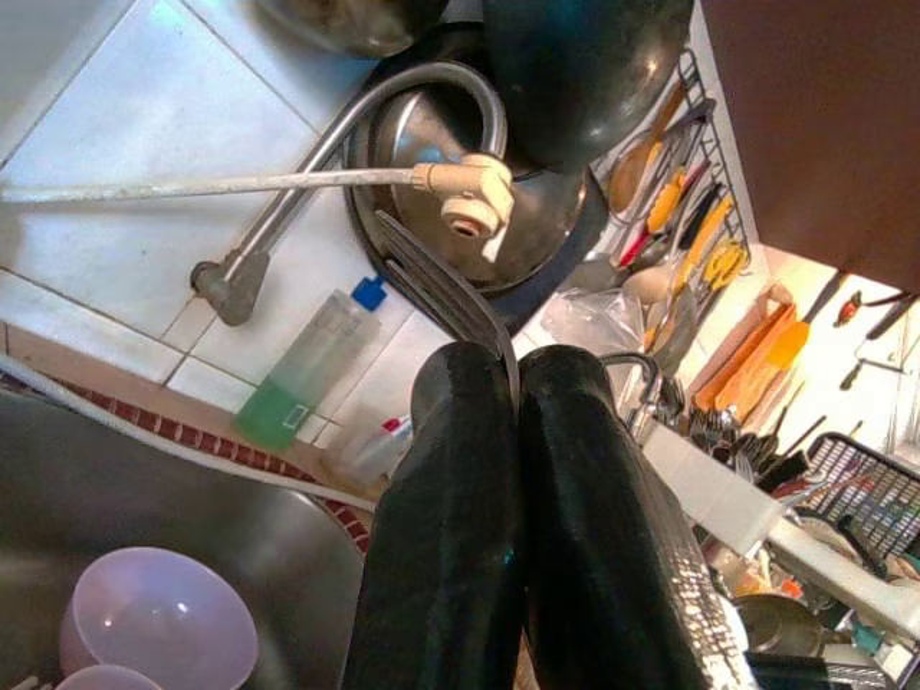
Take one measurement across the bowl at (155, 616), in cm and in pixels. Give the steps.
Actual size ≈ 14.2 cm
Endpoints: (70, 605), (255, 631)
Apparent size = √((255 − 70)² + (631 − 605)²) = 187 px
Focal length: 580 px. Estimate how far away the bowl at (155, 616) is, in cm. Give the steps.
Depth = focal length × actual size ÷ apparent size = 580 × 14.2 ÷ 187 = 44.0 cm
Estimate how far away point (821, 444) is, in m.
0.94
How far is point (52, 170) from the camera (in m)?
0.41
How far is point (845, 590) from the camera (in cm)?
76.6
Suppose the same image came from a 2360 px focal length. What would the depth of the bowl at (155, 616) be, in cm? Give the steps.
Depth = focal length × actual size ÷ apparent size = 2360 × 14.2 ÷ 187 = 179.2 cm
